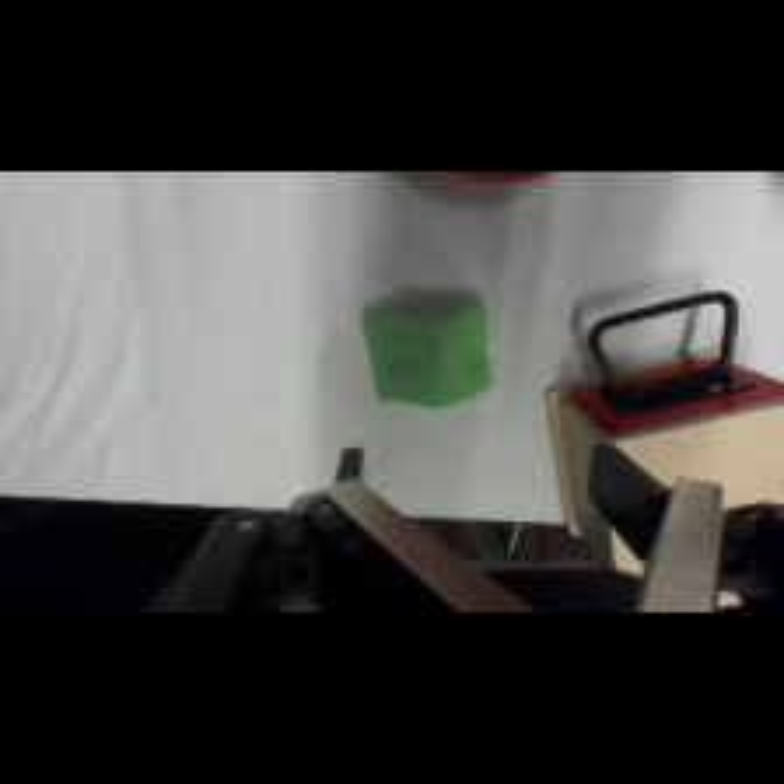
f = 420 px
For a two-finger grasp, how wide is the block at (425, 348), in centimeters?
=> Probably around 9.3 cm.
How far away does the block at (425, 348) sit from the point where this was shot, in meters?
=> 0.318 m or so.
